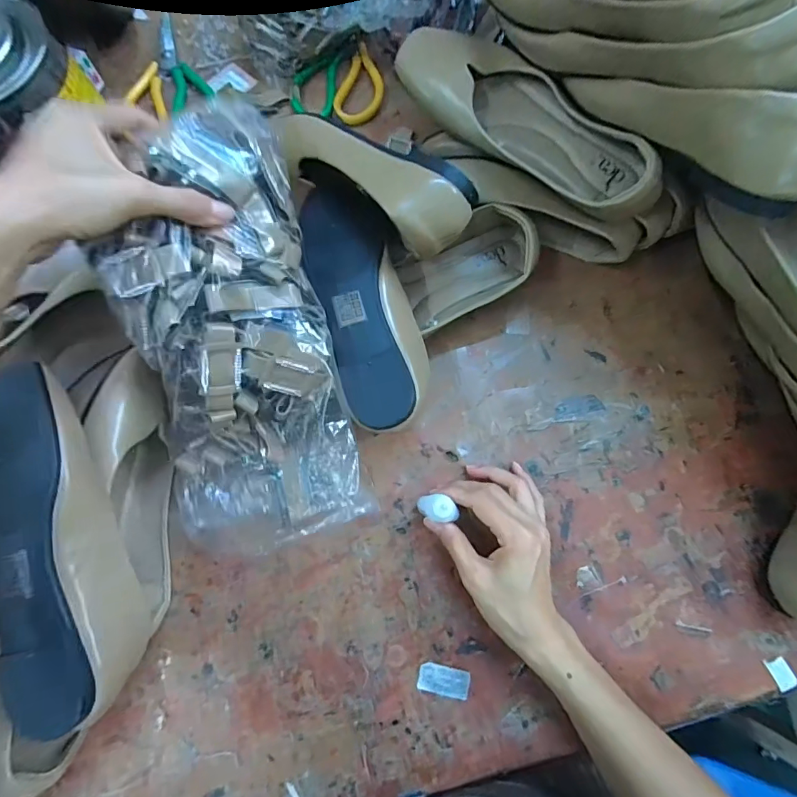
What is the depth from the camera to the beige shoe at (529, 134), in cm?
38.0
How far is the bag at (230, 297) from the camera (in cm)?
34.7
